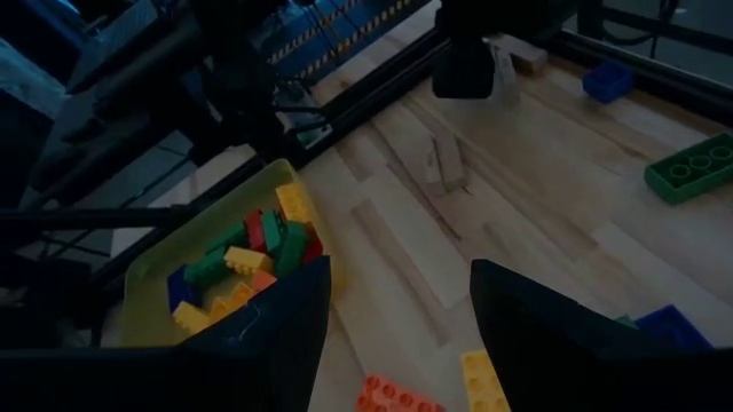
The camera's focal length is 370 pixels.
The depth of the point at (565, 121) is 39.8 centimetres.
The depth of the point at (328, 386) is 34.3 centimetres.
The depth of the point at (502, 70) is 45.1 centimetres.
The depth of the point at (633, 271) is 29.0 centimetres.
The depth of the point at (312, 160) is 55.0 centimetres.
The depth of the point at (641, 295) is 27.9 centimetres.
